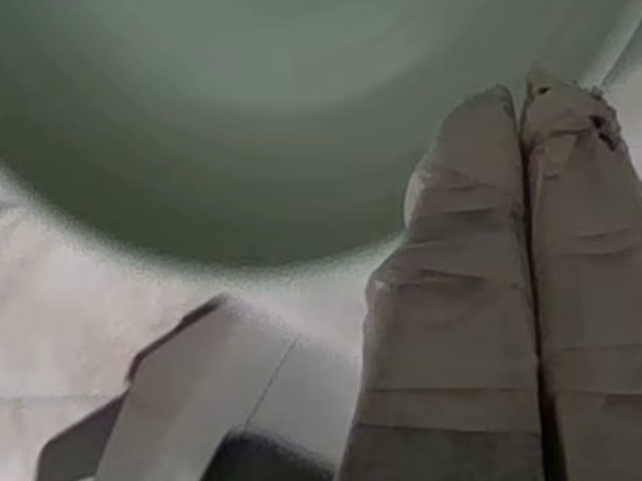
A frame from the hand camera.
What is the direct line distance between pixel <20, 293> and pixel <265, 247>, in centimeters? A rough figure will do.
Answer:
Close to 87 cm.
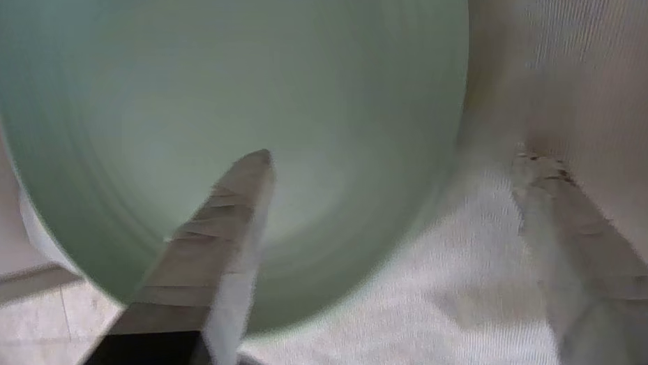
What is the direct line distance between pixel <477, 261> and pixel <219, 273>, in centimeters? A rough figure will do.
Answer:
Close to 8 cm.
